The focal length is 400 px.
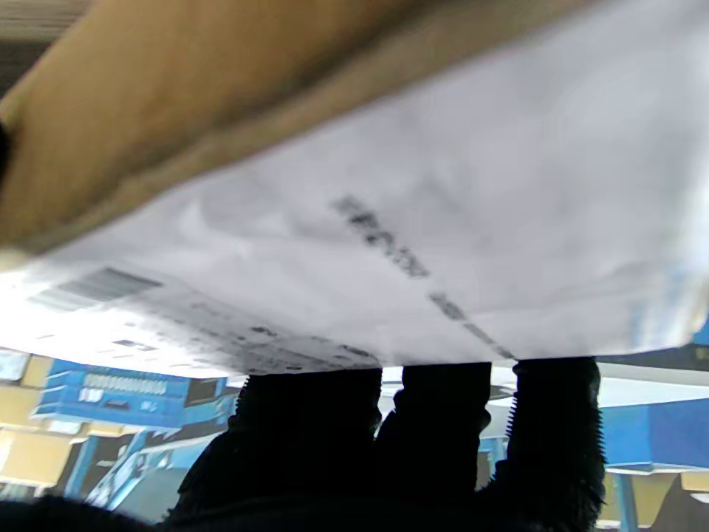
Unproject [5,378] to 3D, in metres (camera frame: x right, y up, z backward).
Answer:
(-0.459, -0.148, -0.499)

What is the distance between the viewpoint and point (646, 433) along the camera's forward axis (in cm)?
45.8

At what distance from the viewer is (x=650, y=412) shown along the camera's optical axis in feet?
1.527

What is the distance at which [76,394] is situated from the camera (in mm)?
485

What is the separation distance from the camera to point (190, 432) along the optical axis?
46.5 centimetres

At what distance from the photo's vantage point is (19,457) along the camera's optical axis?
0.458 m

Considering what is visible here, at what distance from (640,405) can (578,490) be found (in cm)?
46.9

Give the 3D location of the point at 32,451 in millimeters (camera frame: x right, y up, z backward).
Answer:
(-389, -225, -460)

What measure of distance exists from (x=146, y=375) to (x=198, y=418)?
8.9cm

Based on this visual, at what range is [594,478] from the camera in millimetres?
104

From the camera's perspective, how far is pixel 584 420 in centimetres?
11.3

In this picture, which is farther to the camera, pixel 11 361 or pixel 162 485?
pixel 11 361

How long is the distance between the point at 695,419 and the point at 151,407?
0.626m

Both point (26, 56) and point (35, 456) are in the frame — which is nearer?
point (26, 56)

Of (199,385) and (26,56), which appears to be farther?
(199,385)

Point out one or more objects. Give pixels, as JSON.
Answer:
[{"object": "cardboard box", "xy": [190, 111]}]

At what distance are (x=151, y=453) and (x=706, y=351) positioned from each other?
0.660m

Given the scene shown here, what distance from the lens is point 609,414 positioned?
0.465 meters
